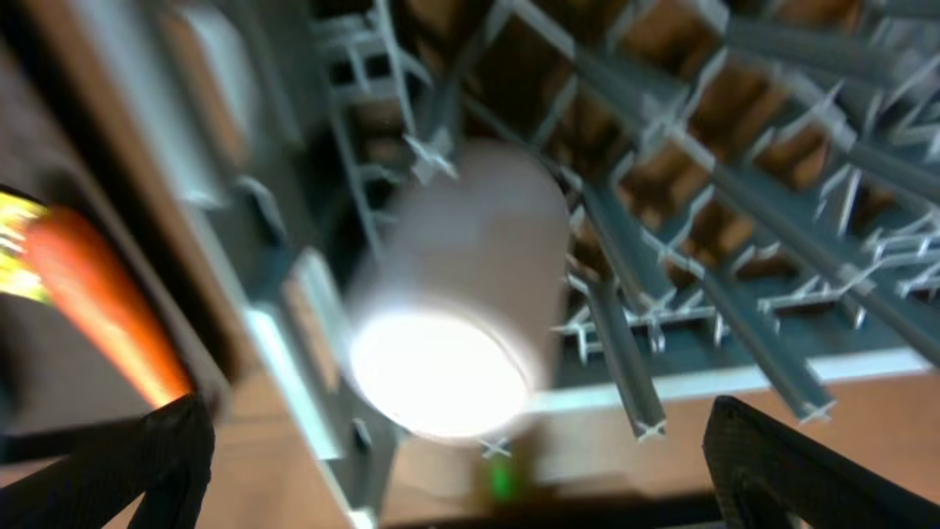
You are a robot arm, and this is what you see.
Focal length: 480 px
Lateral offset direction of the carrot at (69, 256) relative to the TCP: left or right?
Left
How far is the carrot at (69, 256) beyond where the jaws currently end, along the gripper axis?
11.4 cm
